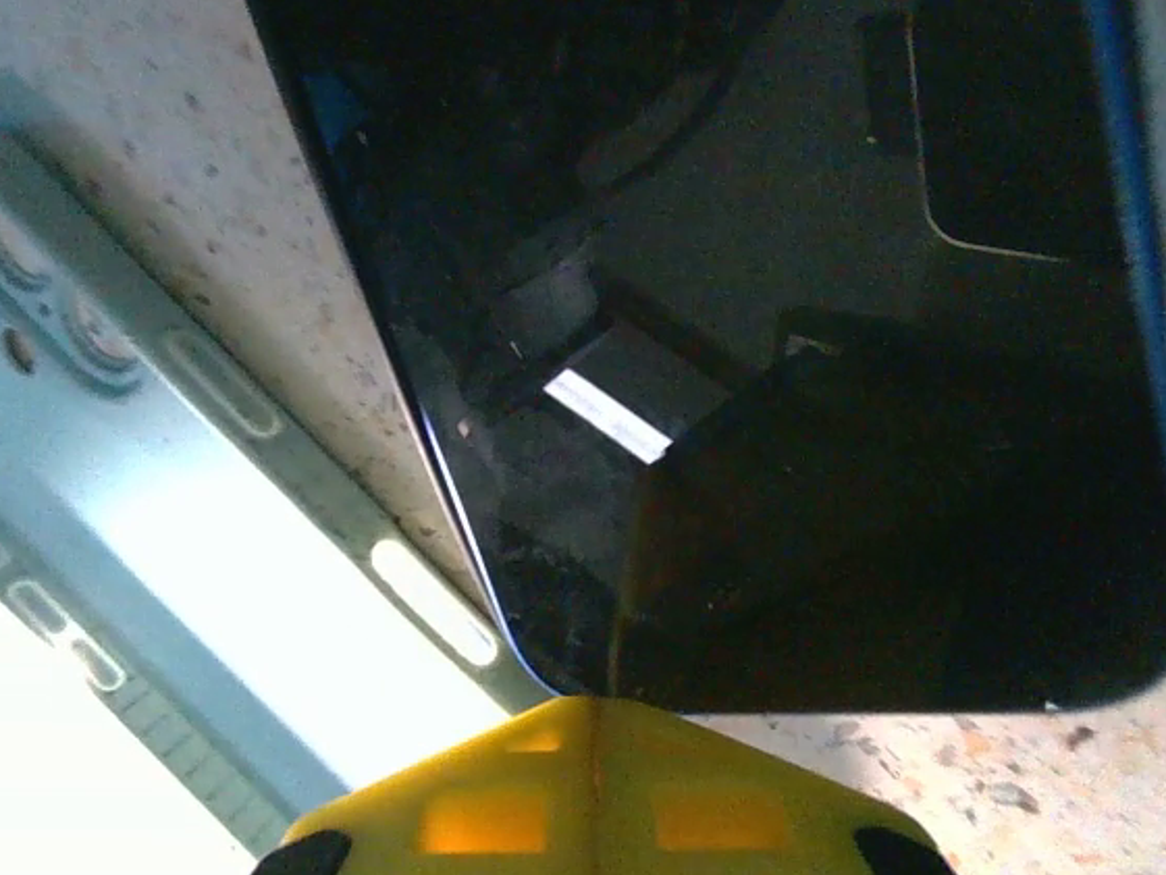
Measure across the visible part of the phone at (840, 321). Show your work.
Real size ≈ 8.3 cm
Edges: (379, 321), (1162, 321)
Size in the image = 1162 − 379 = 783 px
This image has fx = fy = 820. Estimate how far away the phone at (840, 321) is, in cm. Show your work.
Depth = focal length × real size / size in the image = 820 × 8.3 / 783 = 8.7 cm
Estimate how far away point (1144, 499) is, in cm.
7.9
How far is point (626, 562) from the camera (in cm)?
10.2
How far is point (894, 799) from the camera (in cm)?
10.5
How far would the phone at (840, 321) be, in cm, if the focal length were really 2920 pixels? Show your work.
Depth = focal length × real size / size in the image = 2920 × 8.3 / 783 = 31.0 cm
